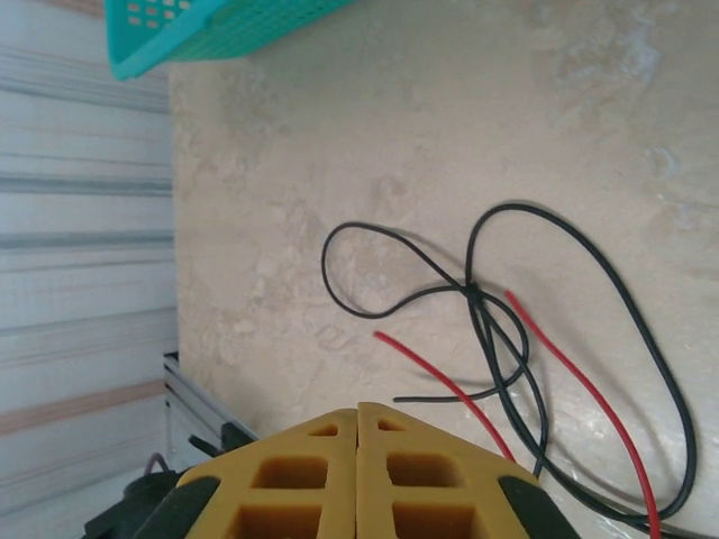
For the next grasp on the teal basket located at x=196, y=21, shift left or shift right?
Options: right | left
left
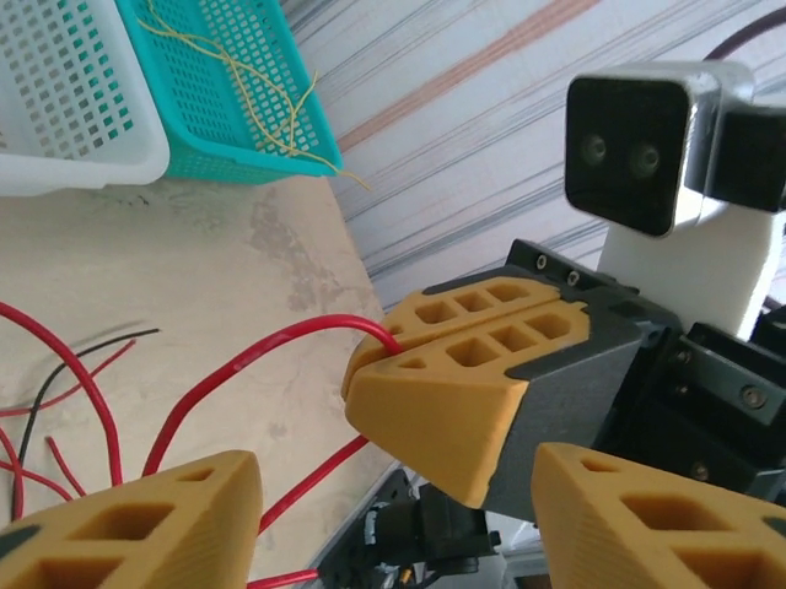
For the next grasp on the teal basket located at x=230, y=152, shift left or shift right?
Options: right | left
left
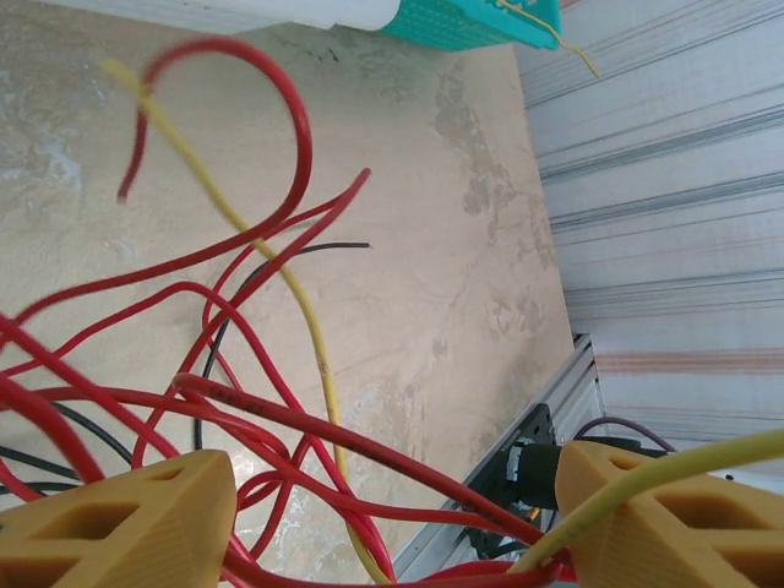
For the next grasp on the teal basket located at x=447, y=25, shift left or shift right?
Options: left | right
right
